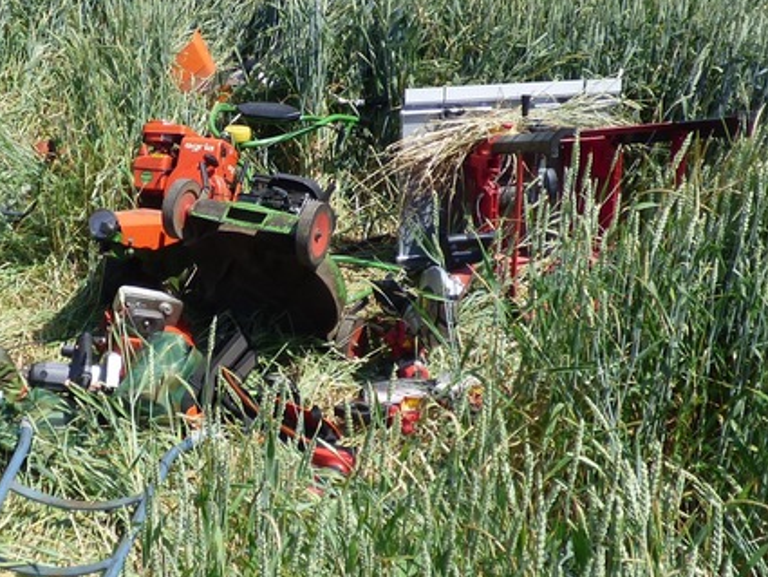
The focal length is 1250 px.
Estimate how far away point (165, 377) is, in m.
3.26
